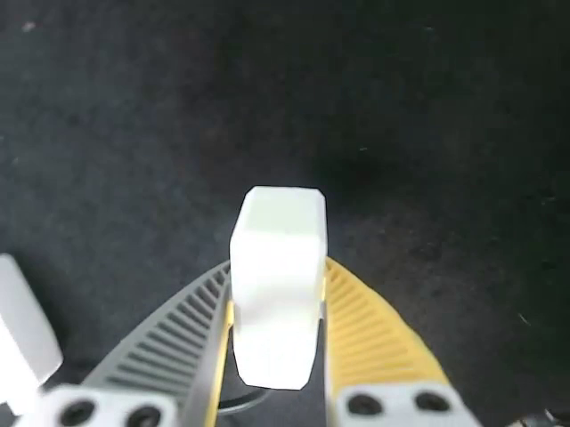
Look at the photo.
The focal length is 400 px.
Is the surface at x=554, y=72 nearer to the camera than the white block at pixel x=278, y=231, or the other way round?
The white block at pixel x=278, y=231.
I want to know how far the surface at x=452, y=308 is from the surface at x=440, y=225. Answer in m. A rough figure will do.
0.03 m.
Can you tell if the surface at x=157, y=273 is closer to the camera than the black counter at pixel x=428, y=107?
No.
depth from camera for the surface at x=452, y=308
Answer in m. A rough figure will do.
0.15 m.
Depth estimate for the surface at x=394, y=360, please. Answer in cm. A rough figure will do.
9 cm.
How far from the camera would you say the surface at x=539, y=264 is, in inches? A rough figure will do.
5 in.
